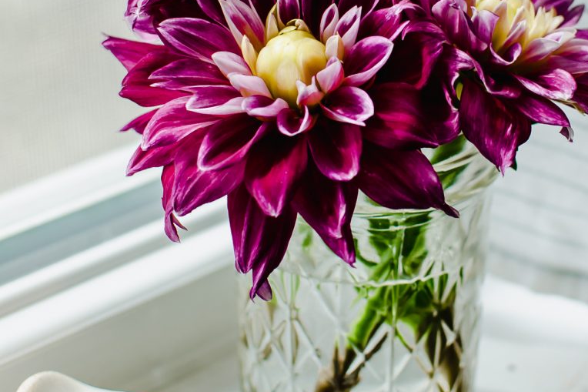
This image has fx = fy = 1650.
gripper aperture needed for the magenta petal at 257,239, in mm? 16 millimeters
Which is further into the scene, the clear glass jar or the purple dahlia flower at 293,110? The clear glass jar
